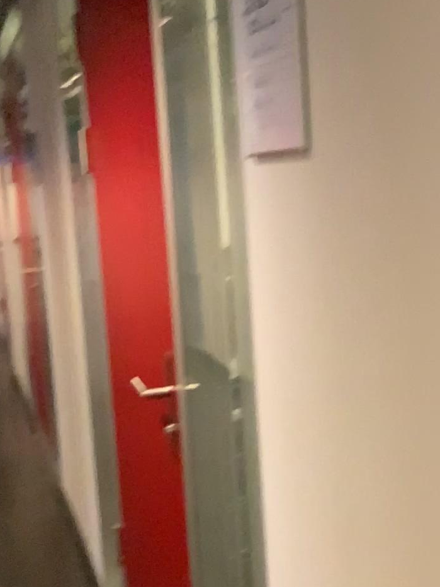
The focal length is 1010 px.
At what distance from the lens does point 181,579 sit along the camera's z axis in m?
2.10

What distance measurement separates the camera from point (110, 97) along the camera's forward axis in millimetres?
2399

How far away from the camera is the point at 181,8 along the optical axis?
70.2 inches

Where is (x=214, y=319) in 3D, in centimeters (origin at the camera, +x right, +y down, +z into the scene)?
(-1, 5, 185)

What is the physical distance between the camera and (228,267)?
1.83 m

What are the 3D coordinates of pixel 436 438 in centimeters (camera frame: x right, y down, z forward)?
(19, 13, 88)

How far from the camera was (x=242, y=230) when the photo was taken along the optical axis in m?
1.71

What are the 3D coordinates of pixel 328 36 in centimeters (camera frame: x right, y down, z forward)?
(11, -26, 104)

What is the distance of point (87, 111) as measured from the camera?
273 cm

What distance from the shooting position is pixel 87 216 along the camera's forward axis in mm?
3119

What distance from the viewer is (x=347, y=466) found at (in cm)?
110

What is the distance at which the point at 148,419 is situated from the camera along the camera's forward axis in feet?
7.41

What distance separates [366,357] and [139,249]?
1248 mm
